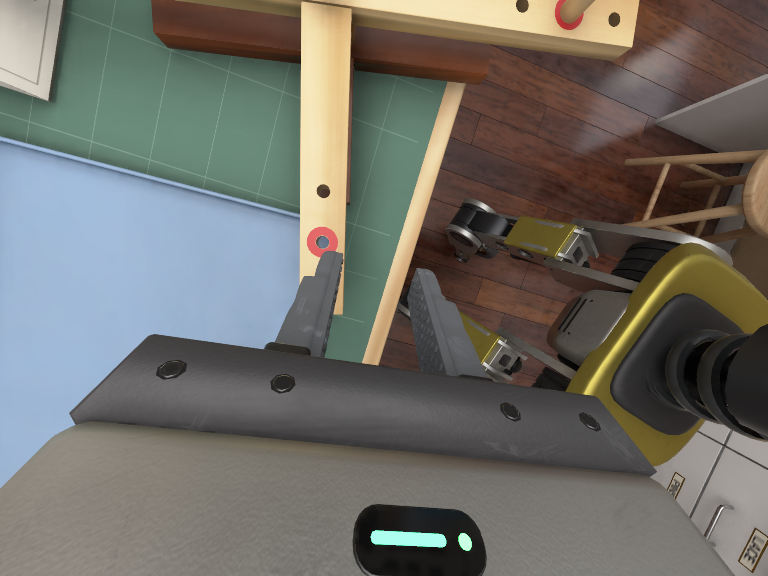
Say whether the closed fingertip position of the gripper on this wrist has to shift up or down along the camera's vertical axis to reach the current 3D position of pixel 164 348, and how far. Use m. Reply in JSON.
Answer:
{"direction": "down", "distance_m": 0.019}

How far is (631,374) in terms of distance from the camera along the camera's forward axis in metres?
0.336

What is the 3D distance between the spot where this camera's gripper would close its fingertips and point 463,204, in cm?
62.7

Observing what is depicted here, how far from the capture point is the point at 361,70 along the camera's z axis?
0.278m

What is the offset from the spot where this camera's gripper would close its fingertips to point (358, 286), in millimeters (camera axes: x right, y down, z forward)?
(-24, 5, 158)

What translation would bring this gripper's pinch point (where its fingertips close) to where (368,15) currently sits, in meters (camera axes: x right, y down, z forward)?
(-0.008, -0.201, 0.061)

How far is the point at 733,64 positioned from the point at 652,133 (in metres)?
0.454

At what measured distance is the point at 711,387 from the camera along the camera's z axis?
26.5 cm

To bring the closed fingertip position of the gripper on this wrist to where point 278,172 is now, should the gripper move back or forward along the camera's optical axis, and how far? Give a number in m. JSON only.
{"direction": "forward", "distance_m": 0.132}

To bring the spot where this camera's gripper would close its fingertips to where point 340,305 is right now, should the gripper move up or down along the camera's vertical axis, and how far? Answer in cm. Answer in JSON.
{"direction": "down", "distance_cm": 2.1}

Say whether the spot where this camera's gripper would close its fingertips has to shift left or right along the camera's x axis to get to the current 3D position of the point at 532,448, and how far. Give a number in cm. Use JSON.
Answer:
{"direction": "right", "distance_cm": 3.4}

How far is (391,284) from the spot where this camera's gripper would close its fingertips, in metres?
0.163

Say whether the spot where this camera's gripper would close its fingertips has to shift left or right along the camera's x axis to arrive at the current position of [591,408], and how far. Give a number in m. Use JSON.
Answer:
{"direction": "right", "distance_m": 0.056}

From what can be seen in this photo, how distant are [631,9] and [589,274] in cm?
32.9

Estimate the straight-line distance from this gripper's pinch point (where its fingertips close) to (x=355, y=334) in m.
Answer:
0.179

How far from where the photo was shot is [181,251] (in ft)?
0.922

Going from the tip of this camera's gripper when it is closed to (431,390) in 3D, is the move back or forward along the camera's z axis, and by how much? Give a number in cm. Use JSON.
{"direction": "back", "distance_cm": 8.9}

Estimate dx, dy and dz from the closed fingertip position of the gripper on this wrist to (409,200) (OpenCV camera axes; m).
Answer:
(0.031, -0.088, 0.151)

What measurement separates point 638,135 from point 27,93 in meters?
1.782

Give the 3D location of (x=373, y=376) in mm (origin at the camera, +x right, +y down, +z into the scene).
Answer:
(-2, 20, 64)
